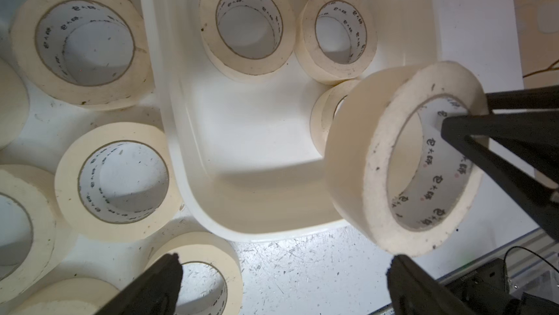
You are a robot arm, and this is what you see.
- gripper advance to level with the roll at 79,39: 7.9 inches
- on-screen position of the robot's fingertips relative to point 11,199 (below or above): below
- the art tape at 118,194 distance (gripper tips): 9.8 inches
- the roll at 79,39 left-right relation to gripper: left
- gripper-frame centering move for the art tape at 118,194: left: 7.6 inches, then down: 3.0 inches
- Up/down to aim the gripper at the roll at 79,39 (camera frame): up
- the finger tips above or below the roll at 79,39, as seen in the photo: below
